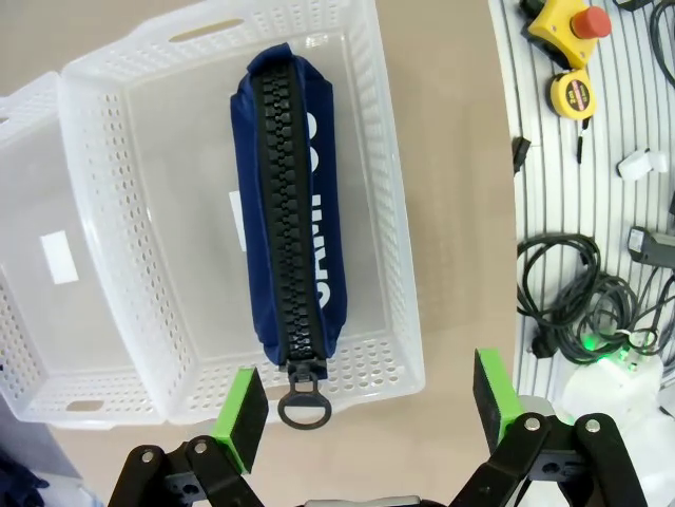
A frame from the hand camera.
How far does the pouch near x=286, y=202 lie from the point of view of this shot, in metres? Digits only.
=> 0.206
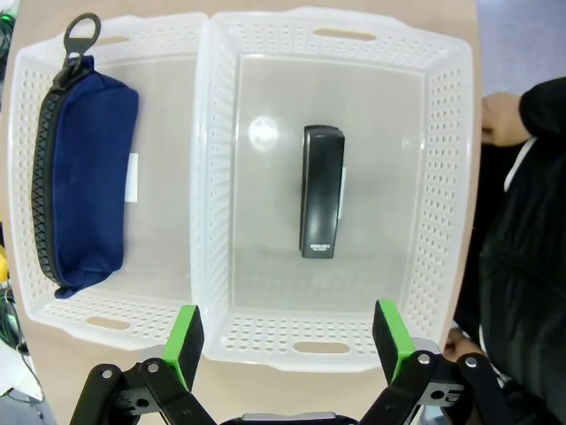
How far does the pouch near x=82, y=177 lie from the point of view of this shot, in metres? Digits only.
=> 0.252
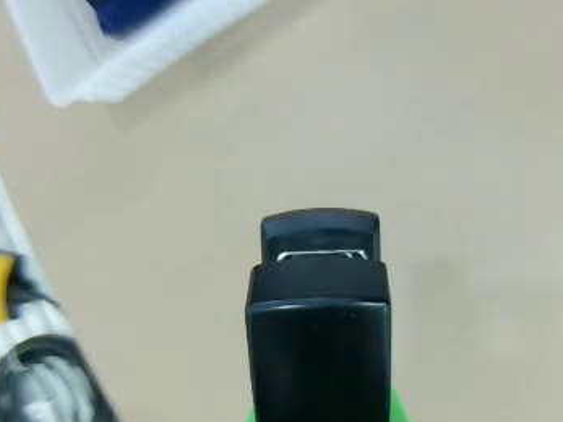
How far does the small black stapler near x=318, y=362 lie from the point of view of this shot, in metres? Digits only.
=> 0.112
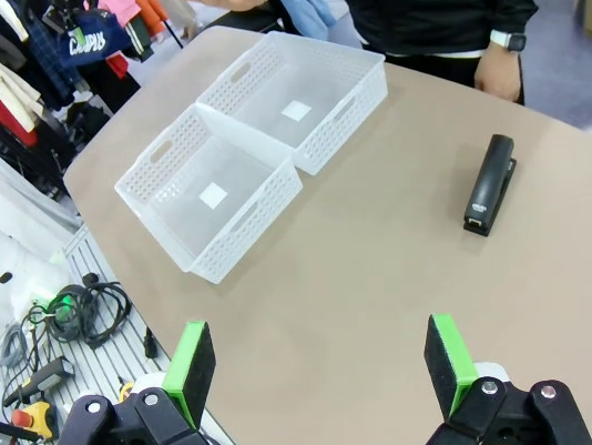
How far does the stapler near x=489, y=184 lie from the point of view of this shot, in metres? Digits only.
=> 0.425
